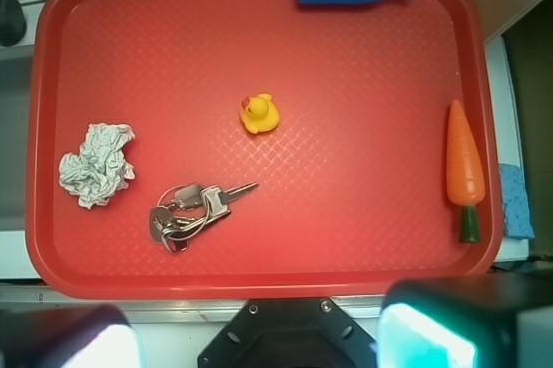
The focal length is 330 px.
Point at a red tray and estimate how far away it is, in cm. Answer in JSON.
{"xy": [359, 258], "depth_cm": 28.9}
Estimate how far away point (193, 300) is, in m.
0.28
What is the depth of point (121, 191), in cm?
28.5
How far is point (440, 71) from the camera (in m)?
0.30
